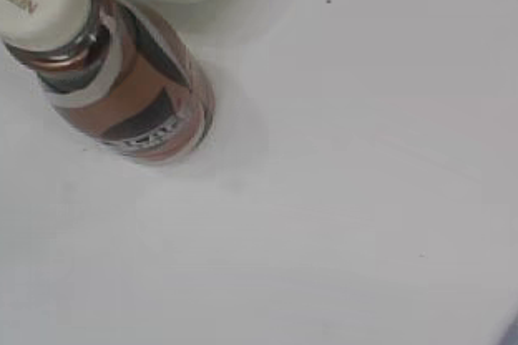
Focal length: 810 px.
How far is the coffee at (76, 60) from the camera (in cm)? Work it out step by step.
True span ≈ 4.6 cm
Endpoints: (45, 92), (134, 3)
Span in the image = √((134 - 45)² + (92 - 3)²) = 126 px
Distance from the camera = focal length · true span / span in the image = 810 · 4.6 / 126 = 29.6 cm
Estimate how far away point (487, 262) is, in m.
0.406
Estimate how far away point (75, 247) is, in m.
0.404
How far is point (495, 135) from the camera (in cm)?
40.9
